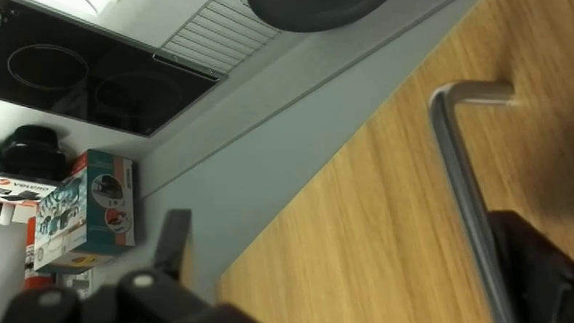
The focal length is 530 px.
> How far into the scene is the white box @ column 13, row 187, counting from the camera, in mm? A rough figure will do. Number only.
1256
> Camera-to-pixel column 167, row 9 range, in mm? A rough figure will do. Number only.
884
> distance camera pixel column 51, row 187
Answer in mm. A rough figure will do. Number only.
1288
> Is the camera more than 400 mm away from pixel column 282, row 150? (Y/N)
Y
> How far off is pixel column 282, row 150 from the white box @ column 13, row 187, in mm? A rough figure will do. Number only.
710
> At what distance from the camera does pixel column 109, row 218 appear, in mm? A rough figure will do. Number only.
1225
> nearer the camera? pixel column 298, row 29 or pixel column 90, row 213
pixel column 298, row 29
> Distance from pixel column 90, row 213 to pixel column 125, row 74, in mm? A rough figure will do. Number only.
368
